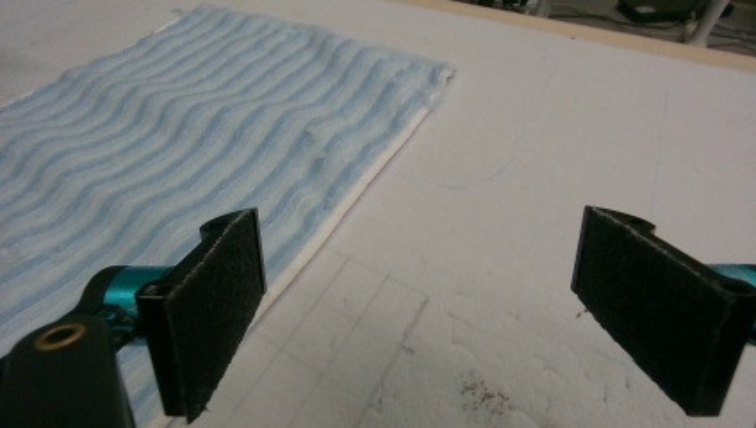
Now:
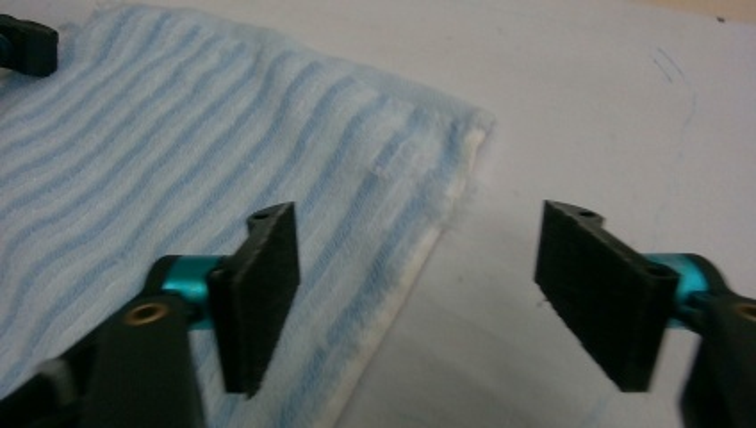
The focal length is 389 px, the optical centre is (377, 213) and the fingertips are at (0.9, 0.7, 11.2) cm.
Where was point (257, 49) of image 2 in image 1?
[311, 35]
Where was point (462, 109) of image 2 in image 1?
[438, 63]
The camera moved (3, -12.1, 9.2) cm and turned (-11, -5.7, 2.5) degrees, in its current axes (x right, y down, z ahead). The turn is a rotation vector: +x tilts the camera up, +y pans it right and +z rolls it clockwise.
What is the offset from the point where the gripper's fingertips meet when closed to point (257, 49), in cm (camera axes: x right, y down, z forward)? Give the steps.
In image 1: (311, 35)
Lens distortion: small
With the camera's turn undone = (311, 35) rotated by (11, 5.7, -2.5) degrees = (335, -59)
Disparity in y = -59 − 49 = -108 px
Pixels from centre = -59 − 213 = -272 px
Depth = (focal length × move down − pixels from centre × move ahead) / disparity = (389 × (-12.1) − (-272) × 9.2) / (-108) = (-4706.9 − (-2502.4)) / (-108) = -2204.5 / (-108) = 20.4 cm
Right of the camera = (x − centre x) × depth / focal length = (257 − 377) × 20.4 / 389 = -6.3 cm
Down from the camera = (y − centre y) × depth / focal length = (49 − 213) × 20.4 / 389 = -8.6 cm
From the fingertips = (right, down, depth) − fingertips = (-6.3, -8.6, 20.4) − (0.9, 0.7, 11.2) = (-7.2, -9.3, 9.2) cm
Would closing now pinch that exact spot? no
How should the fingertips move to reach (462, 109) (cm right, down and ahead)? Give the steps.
In image 1: (438, 63)
Lens distortion: small
With the camera's turn undone = (438, 63) rotated by (11, 5.7, -2.5) degrees = (478, -39)
Disparity in y = -39 − 109 = -148 px
Pixels from centre = -39 − 213 = -252 px
Depth = (focal length × move down − pixels from centre × move ahead) / disparity = (389 × (-12.1) − (-252) × 9.2) / (-148) = (-4706.9 − (-2318.4)) / (-148) = -2388.5 / (-148) = 16.1 cm
Right of the camera = (x − centre x) × depth / focal length = (462 − 377) × 16.1 / 389 = 3.5 cm
Down from the camera = (y − centre y) × depth / focal length = (109 − 213) × 16.1 / 389 = -4.3 cm
From the fingertips = (right, down, depth) − fingertips = (3.5, -4.3, 16.1) − (0.9, 0.7, 11.2) = (2.6, -5.0, 4.9) cm
Would closing now pinch that exact spot? no
